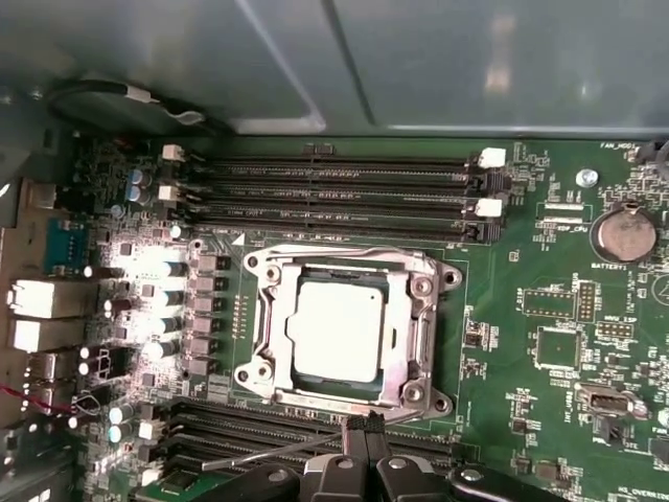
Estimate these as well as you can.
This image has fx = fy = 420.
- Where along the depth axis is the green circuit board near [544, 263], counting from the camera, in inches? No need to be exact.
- 7 inches, roughly.
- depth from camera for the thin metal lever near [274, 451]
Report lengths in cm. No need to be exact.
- 19 centimetres from the camera.
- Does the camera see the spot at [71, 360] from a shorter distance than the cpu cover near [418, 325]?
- no
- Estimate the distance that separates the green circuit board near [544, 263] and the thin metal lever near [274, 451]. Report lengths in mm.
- It comes to 146 millimetres.
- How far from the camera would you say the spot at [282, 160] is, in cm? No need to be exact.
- I'd estimate 20 centimetres.
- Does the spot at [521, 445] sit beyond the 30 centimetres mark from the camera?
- no
